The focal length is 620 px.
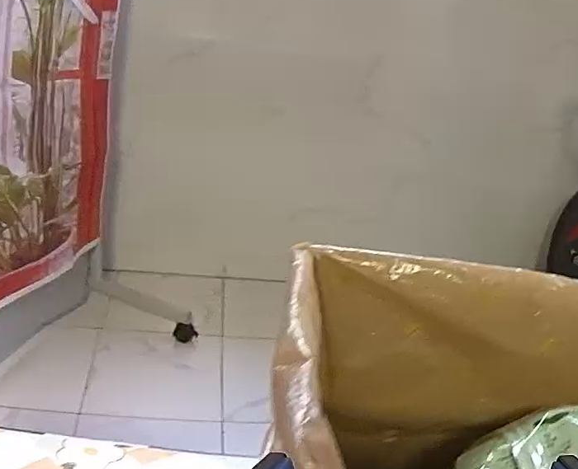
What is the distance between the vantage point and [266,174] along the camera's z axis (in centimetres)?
152.6

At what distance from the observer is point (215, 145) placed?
4.879 feet

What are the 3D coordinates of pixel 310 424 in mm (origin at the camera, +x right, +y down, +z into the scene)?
(6, 59, 187)

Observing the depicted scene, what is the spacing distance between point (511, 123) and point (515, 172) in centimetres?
13.9

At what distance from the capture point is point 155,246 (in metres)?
1.582

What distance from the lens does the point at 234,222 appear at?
157.7cm

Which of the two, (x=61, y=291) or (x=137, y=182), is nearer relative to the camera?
(x=61, y=291)

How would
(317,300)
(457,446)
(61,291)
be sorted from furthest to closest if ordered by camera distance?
(61,291) → (457,446) → (317,300)

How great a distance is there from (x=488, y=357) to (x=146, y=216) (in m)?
1.308

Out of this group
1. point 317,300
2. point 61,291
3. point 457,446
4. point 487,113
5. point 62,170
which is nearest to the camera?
point 317,300

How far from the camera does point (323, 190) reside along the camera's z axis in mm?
1557

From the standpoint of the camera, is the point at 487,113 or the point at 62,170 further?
the point at 487,113

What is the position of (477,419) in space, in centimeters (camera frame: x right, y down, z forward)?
(11.1, 11.0, 34.3)

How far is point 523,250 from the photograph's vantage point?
164.7cm

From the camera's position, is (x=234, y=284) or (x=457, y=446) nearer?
(x=457, y=446)

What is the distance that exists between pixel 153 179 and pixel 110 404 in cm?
58.7

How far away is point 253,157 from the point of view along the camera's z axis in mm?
1508

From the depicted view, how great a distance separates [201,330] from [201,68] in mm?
607

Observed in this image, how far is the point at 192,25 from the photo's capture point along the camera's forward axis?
1364 millimetres

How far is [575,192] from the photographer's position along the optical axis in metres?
1.575

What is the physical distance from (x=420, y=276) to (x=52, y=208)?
3.256 ft

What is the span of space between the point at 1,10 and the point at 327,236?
100.4 cm

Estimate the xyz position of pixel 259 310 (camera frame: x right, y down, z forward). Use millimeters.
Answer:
(-74, 185, 1518)
